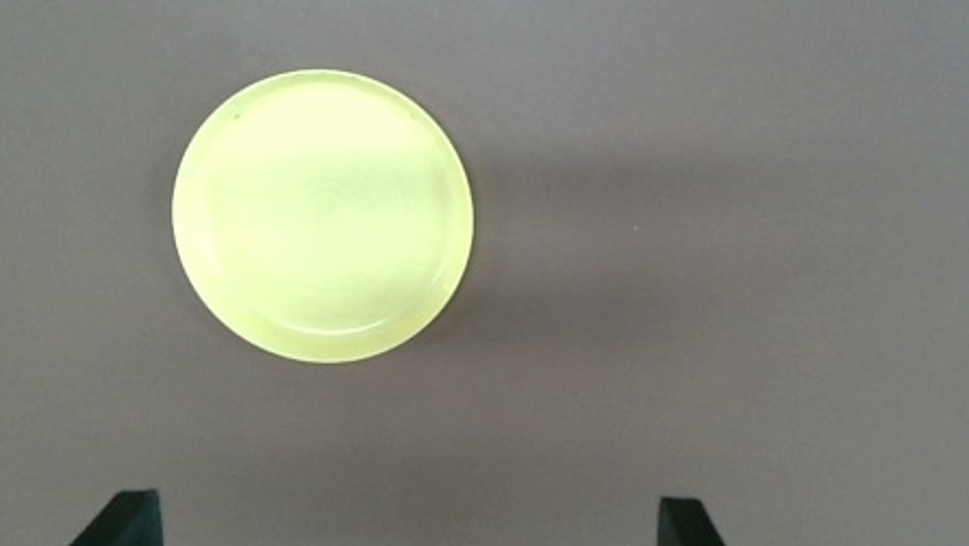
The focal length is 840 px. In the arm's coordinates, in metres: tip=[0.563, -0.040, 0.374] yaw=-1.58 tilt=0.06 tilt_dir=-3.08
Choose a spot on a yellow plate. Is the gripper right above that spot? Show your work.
Yellow plate: at (320, 192)
Spot straight below the gripper: (446, 197)
Gap right in the image: about -0.080 m
Gap up in the image: about 0.003 m
Image right, in the arm's axes = (cos(yaw), sin(yaw)) = (cos(-1.58), sin(-1.58)) = (-0.009, -1.000)
Image up, in the arm's axes = (-sin(yaw), cos(yaw)) = (1.000, -0.009)
Move = gap right * image right + gap up * image up = -0.080 * (-0.009, -1.000) + 0.003 * (1.000, -0.009) = (0.004, 0.080) m
New position = tip + move = (0.563, -0.040) + (0.004, 0.080) = (0.567, 0.040) m
Length of the move = sqrt(0.004^2 + 0.080^2) = 0.080 m
Lined up (within 0.02 m)? 0.080 >= 0.02, so no
